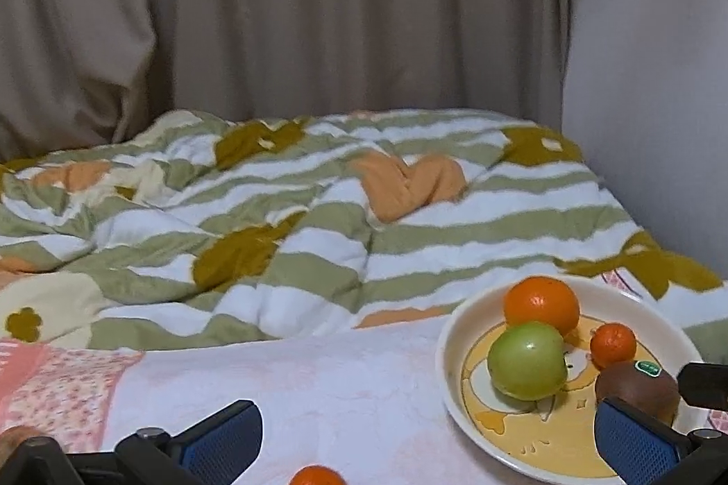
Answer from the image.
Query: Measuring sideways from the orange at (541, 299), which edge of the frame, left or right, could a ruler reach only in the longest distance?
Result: Left
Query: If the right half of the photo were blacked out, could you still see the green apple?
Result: No
